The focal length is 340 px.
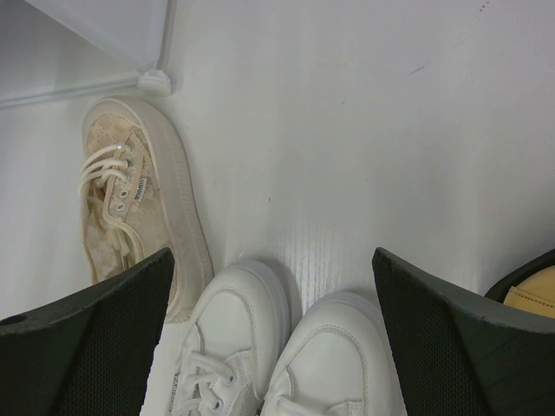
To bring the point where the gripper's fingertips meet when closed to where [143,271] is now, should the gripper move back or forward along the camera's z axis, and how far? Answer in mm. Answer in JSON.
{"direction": "back", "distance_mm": 32}

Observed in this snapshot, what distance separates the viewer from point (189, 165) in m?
0.355

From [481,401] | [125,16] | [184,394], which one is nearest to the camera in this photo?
[481,401]

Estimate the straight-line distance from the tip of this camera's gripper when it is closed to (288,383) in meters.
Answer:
0.123

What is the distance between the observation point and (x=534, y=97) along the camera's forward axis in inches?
9.20

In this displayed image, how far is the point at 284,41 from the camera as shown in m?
0.326

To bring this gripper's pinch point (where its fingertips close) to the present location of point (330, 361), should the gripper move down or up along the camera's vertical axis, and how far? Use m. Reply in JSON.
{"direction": "down", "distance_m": 0.079}

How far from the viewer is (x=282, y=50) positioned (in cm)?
32.6

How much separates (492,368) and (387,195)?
0.683 ft

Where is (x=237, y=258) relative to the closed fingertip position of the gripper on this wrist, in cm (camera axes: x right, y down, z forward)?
(-3.4, 2.6, 16.8)

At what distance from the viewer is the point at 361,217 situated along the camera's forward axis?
27.2 cm

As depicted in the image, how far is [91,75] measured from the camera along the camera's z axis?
1.445 feet

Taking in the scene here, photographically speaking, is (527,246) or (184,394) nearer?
(527,246)

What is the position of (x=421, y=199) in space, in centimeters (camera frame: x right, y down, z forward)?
(11.0, -0.7, 25.5)

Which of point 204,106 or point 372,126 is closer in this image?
point 372,126

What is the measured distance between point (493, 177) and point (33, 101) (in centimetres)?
59.1

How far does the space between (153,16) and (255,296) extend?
336 mm

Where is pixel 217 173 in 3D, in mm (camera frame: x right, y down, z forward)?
(-58, -35, 339)

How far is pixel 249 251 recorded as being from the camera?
12.29 inches

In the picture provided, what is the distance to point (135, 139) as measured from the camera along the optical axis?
331 millimetres

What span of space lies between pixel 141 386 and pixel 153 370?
0.264 metres

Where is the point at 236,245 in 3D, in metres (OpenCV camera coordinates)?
(-0.037, 0.035, 0.319)

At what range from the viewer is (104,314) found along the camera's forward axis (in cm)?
9.0

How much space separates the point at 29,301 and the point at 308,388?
1.354ft

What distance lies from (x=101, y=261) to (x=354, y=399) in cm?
24.1

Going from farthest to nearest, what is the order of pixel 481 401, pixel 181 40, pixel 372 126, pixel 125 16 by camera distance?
pixel 181 40
pixel 125 16
pixel 372 126
pixel 481 401

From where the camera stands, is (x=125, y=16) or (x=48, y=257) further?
(x=48, y=257)
